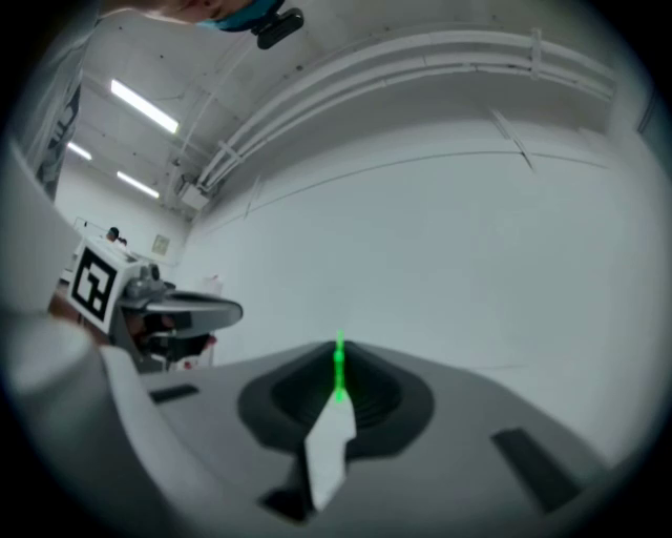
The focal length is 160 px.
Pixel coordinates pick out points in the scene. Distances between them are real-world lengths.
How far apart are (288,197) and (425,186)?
1059mm

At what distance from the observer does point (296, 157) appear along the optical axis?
1.472 metres

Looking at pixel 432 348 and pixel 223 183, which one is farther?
pixel 223 183

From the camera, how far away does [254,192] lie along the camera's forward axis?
67.32 inches

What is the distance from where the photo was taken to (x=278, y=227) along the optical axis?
3.920 feet

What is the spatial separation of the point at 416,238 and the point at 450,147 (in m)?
0.645

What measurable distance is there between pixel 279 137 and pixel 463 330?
312.6cm

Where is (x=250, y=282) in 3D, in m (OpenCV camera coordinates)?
(-0.714, 0.138, 1.183)

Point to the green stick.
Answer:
(338,363)

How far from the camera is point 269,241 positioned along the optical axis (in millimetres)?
1206

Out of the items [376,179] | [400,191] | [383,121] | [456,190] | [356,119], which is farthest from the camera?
[356,119]

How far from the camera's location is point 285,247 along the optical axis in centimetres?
108.3

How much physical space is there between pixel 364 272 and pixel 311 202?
678mm

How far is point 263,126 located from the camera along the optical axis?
121.6cm

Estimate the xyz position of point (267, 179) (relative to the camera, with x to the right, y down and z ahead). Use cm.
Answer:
(-84.7, -101.7, 165.3)

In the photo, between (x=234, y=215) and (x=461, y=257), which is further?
(x=234, y=215)

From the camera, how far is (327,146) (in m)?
1.262

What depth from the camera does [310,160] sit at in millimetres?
1308
